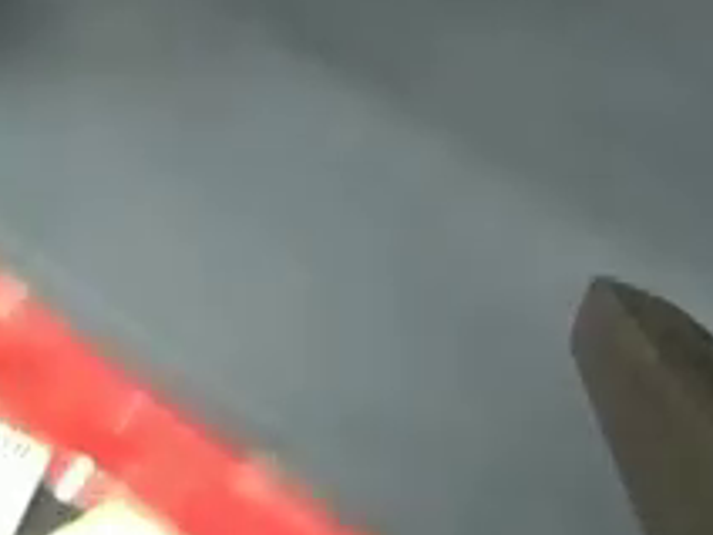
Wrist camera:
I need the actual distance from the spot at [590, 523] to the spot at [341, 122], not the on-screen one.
145mm
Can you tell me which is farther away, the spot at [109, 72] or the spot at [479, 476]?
the spot at [109, 72]
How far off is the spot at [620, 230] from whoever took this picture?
374mm
